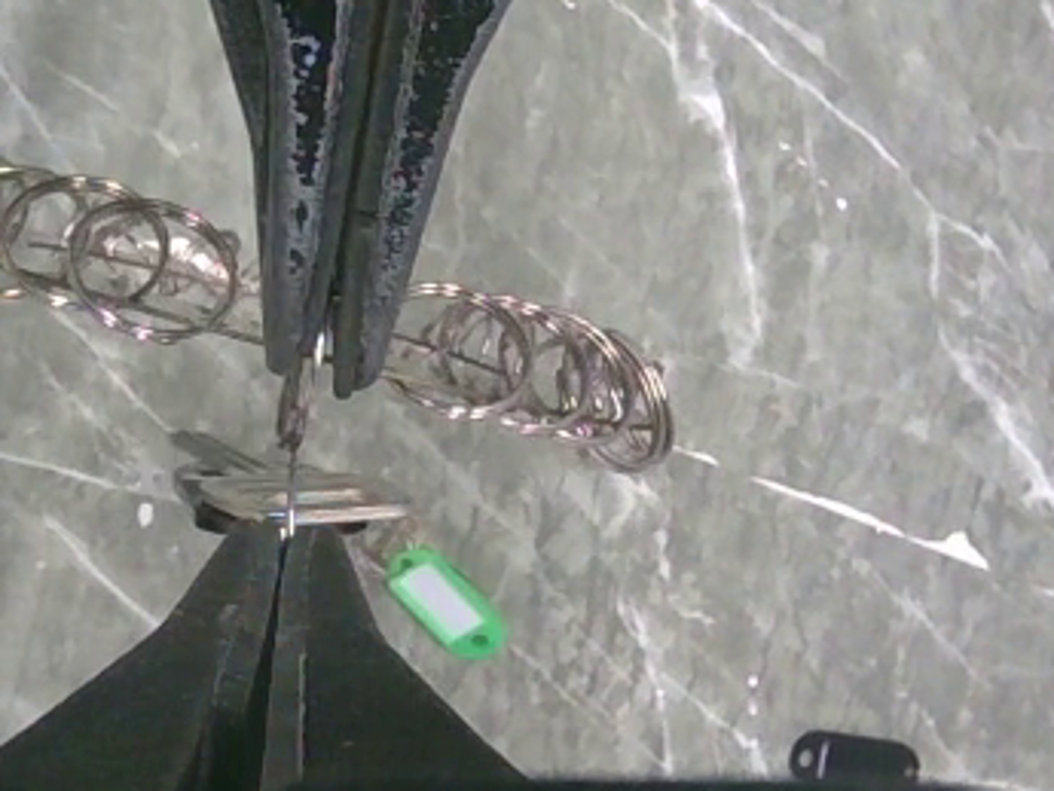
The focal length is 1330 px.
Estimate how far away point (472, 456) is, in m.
0.46
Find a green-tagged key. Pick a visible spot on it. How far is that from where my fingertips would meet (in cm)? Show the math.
Where the fingertips would meet: at (283, 551), depth ≈ 14.9 cm
Green-tagged key: at (423, 581), depth ≈ 45.2 cm
Ahead = object depth - fingertip depth = 45.2 - 14.9 = 30.3 cm
Right of the fingertips ≈ 3.6 cm
Down from the fingertips ≈ 4.8 cm
Straight-line distance = √(ahead² + right² + down²) = √(30.3² + 3.6² + 4.8²) = 30.9 cm
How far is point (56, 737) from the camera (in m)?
0.08
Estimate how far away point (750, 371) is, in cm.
46.9
